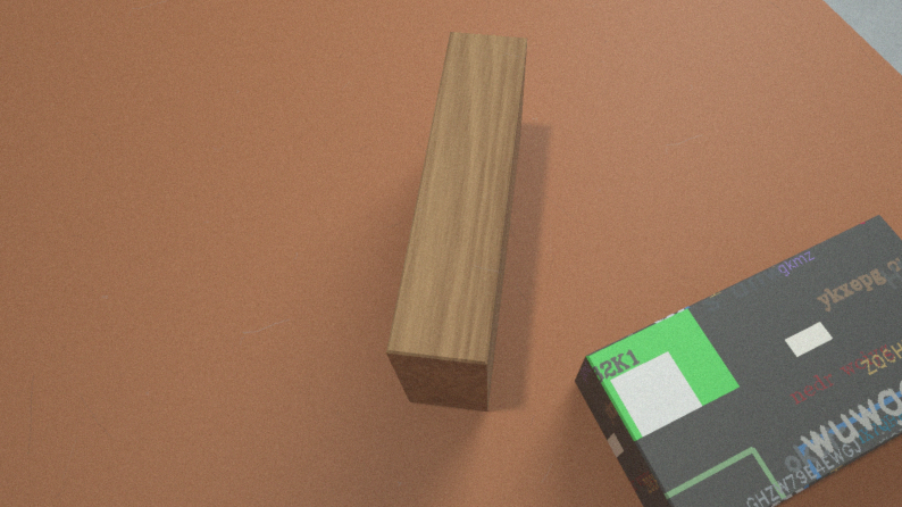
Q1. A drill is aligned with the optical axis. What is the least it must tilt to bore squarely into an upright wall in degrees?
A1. approximately 64 deg

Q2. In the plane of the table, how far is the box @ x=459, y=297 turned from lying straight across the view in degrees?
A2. approximately 82 deg

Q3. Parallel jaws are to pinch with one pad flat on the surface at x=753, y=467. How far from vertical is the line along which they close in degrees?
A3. approximately 0 deg

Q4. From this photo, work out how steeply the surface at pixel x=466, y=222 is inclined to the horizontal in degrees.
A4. approximately 0 deg

